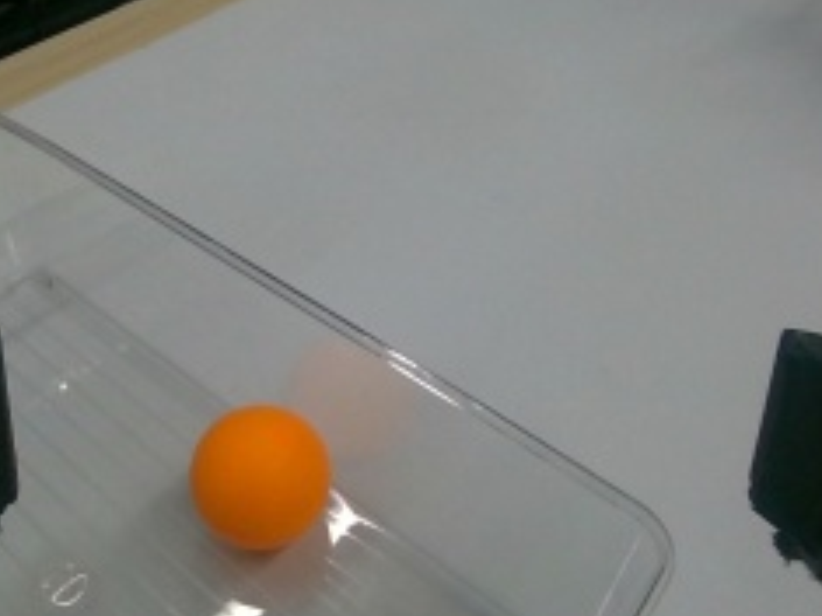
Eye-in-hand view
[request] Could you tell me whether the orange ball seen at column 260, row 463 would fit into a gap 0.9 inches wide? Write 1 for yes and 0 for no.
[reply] 0
